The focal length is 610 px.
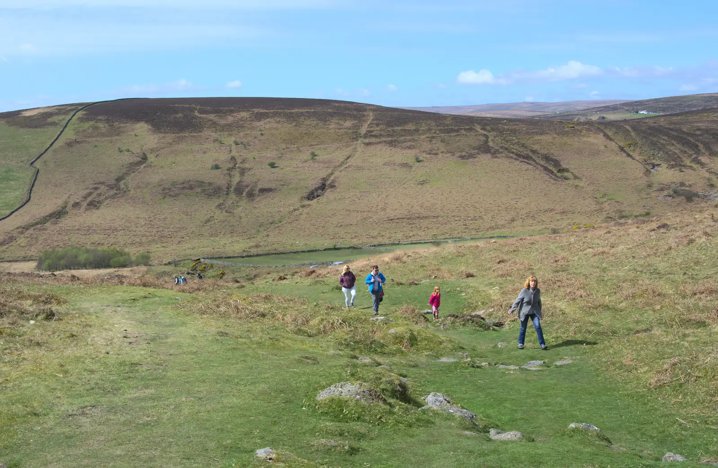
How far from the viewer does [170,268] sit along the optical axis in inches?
2046

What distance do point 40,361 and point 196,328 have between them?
539cm

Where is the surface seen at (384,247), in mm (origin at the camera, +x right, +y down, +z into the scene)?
(2605, 1405, 61625)

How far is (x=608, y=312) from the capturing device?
68.4 feet

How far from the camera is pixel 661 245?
27.5m

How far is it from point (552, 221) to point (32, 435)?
73.3 metres

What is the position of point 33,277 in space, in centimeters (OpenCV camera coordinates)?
(-1669, 221, 3133)

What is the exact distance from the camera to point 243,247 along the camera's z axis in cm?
7019

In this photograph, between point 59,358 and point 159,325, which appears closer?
point 59,358

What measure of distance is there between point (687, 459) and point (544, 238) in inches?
1168

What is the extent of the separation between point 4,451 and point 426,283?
79.4 feet

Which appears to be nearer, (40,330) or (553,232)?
(40,330)

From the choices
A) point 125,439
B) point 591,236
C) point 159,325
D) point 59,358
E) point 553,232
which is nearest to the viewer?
point 125,439

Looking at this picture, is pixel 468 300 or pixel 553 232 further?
pixel 553 232

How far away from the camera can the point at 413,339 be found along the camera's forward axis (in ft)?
61.5

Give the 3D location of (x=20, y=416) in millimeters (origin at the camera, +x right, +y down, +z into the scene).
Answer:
(-5549, 2990, 10016)

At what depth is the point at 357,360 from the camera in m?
16.2

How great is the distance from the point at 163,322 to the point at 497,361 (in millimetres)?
10186

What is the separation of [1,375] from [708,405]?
13850 millimetres

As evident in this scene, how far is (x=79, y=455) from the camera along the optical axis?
8.72 metres

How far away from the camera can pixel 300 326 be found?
19.8 metres

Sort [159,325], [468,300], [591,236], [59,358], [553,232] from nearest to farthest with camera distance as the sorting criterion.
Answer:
[59,358] < [159,325] < [468,300] < [591,236] < [553,232]

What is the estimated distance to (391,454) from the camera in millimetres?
9703
